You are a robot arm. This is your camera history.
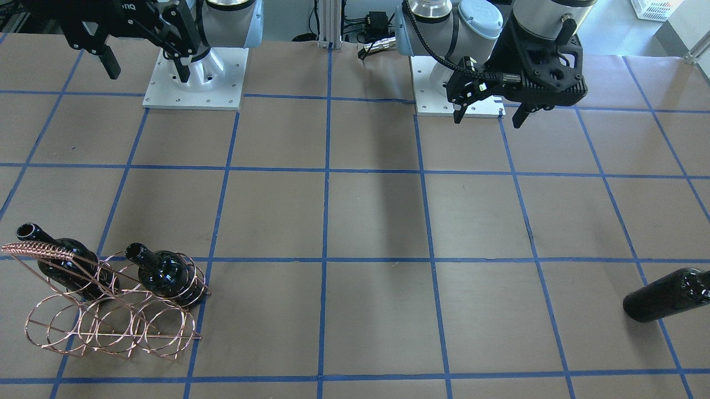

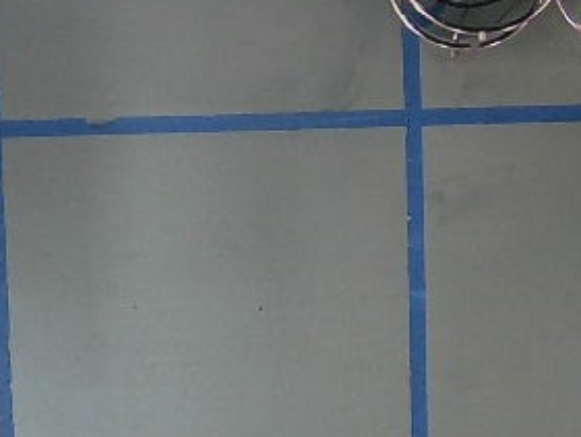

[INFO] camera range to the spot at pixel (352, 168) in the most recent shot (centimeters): 55.7
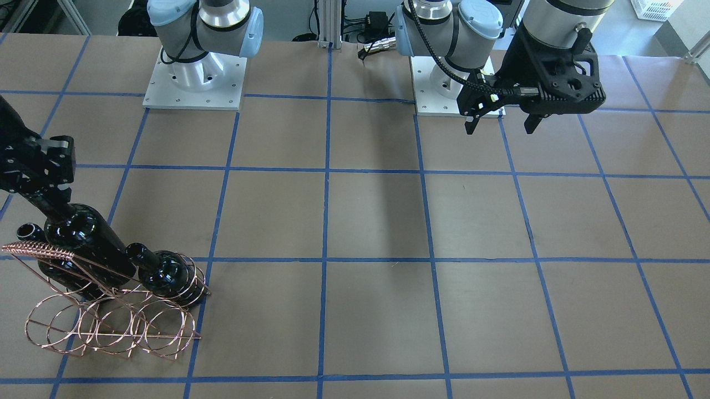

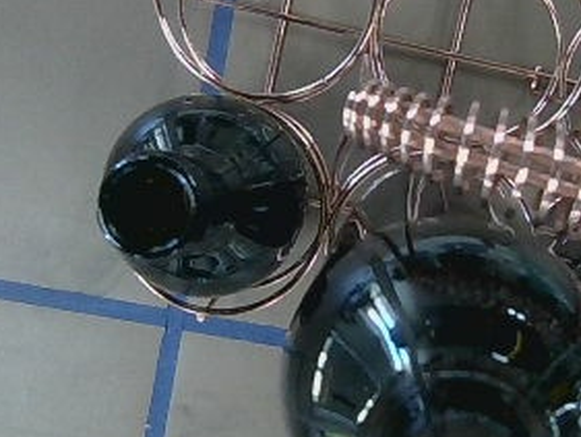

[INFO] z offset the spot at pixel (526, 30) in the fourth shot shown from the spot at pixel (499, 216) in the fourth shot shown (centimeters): 22.8
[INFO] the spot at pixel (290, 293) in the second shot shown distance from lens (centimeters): 56.5
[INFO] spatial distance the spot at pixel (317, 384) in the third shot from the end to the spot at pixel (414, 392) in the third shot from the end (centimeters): 5.8
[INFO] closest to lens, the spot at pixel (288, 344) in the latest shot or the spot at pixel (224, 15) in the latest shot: spot at pixel (288, 344) in the latest shot
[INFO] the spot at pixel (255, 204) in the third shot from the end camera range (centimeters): 56.4
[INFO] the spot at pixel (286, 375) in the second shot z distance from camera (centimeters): 56.8
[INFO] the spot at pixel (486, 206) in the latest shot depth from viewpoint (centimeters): 24.3
